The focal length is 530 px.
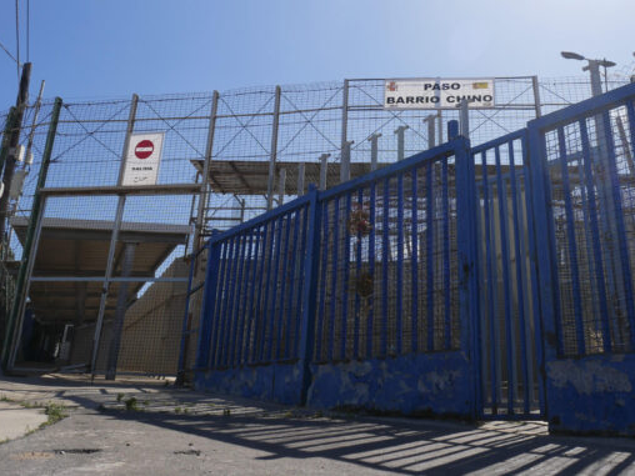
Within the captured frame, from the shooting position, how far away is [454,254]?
434 centimetres

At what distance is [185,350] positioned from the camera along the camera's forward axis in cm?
909

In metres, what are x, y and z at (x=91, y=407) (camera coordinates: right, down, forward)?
(-2.01, 1.52, 4.89)

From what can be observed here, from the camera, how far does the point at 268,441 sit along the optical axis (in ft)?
10.1

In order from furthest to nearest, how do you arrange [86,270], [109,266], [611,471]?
[86,270] > [109,266] > [611,471]

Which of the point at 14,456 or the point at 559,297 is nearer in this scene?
the point at 14,456

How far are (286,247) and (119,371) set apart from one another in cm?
545

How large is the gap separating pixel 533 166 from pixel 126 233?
31.9ft

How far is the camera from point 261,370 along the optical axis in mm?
6365

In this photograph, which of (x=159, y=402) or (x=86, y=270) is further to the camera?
(x=86, y=270)

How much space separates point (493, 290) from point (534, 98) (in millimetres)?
8424

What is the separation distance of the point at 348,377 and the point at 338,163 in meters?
7.10

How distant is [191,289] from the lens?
9429 millimetres

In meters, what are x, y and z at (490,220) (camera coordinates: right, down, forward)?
(1.55, -0.16, 4.61)

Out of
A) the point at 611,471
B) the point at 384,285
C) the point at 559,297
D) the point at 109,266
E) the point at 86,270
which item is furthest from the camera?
the point at 86,270

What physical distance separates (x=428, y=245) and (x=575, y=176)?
1325mm

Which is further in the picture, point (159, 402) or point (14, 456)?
point (159, 402)

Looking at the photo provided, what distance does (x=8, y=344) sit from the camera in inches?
422

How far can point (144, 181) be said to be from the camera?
1171 cm

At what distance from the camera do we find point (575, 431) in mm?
3207

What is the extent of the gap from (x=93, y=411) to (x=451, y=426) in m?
2.93

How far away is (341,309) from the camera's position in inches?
211

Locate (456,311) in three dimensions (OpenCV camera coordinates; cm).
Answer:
(112, 59, 416)
